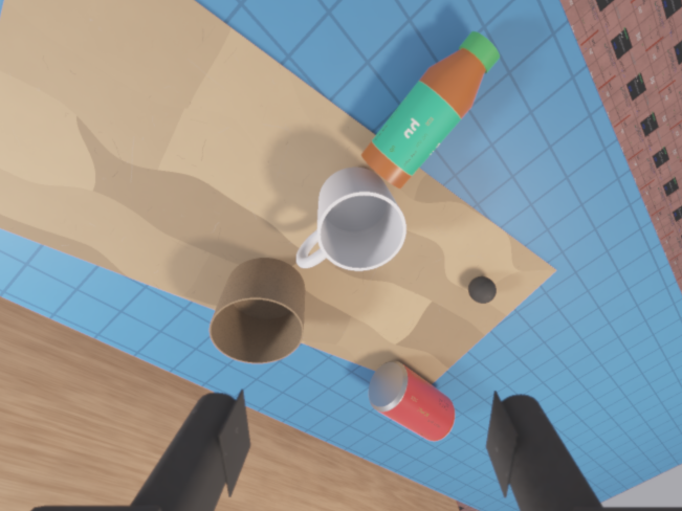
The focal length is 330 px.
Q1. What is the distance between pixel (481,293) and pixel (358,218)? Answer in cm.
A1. about 16.9 cm

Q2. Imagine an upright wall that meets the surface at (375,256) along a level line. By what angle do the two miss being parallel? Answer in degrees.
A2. about 1°

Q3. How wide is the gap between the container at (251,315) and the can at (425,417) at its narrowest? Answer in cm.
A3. about 15.4 cm

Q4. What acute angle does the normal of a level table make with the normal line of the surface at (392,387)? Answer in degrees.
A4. about 90°

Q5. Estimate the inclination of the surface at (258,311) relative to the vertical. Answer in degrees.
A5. about 89°

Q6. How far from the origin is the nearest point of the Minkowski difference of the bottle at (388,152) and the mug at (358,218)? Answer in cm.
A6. about 0.7 cm

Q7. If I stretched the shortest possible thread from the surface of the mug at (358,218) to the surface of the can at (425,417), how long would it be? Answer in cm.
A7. about 19.7 cm

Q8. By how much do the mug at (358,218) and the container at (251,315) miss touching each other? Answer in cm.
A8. about 3.0 cm

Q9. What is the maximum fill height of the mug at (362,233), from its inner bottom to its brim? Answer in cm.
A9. about 6.6 cm

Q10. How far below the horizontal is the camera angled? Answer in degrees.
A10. about 57°

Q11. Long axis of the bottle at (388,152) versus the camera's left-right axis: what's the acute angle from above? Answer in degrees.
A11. about 53°

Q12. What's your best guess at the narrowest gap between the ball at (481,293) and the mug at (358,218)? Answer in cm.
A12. about 13.7 cm

